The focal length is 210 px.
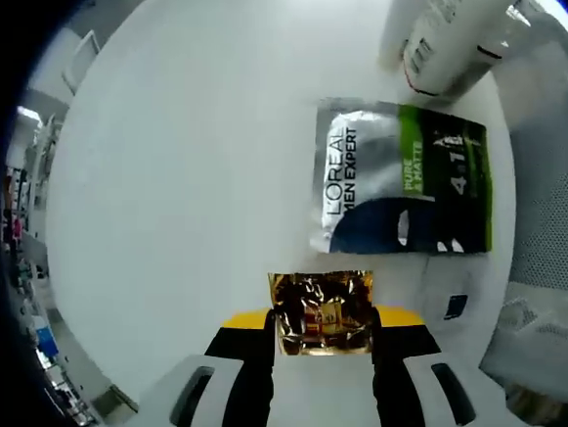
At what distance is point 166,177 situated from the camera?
174 mm

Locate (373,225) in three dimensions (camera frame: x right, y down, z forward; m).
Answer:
(0.061, 0.008, 0.131)

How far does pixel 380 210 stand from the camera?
131 mm

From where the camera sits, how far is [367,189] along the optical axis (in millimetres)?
134

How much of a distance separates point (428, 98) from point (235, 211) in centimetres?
18.8

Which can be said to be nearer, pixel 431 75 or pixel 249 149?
pixel 431 75

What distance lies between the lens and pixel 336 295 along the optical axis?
11.3cm

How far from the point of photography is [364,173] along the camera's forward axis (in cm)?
13.5

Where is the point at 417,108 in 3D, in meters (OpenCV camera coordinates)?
(0.104, -0.087, 0.125)

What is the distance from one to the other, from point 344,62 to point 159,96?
0.685ft

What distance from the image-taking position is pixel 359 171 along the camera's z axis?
136 mm

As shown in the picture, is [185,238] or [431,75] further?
[185,238]

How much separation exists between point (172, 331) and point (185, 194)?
140 mm

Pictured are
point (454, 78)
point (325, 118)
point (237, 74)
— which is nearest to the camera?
point (454, 78)

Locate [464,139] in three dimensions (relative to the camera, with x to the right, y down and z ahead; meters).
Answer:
(0.146, -0.065, 0.114)

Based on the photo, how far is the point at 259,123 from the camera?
6.11 inches

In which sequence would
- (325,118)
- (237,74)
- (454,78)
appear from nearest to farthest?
(454,78) → (325,118) → (237,74)

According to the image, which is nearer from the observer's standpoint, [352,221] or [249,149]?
[352,221]

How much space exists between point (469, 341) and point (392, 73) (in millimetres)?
259

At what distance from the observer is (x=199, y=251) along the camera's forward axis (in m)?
0.162

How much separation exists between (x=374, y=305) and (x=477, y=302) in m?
0.103

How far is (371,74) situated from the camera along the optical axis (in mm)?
137

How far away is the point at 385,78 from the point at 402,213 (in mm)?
118
